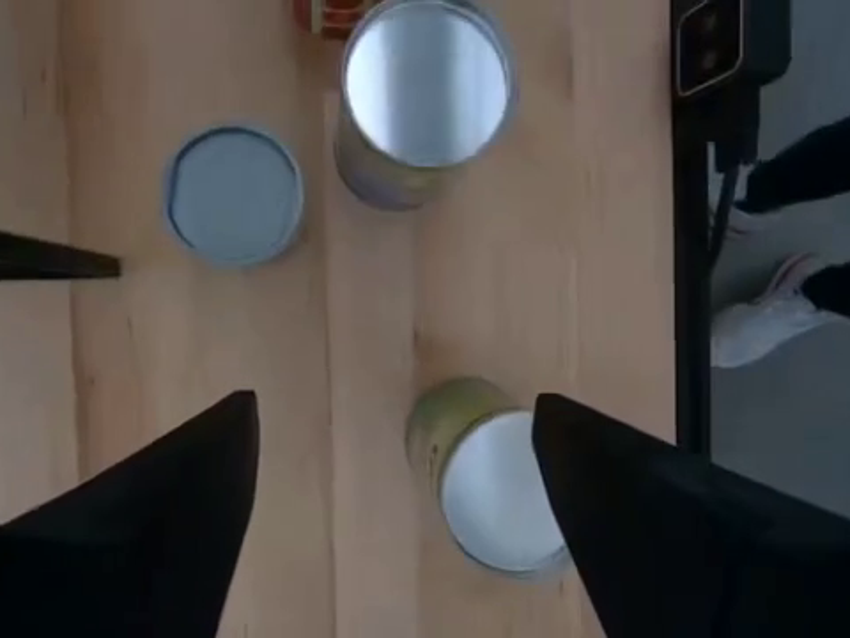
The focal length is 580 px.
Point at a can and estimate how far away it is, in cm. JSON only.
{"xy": [427, 62], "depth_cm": 21.9}
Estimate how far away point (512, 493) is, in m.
0.224
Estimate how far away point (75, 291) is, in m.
0.306
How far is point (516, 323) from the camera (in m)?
0.320
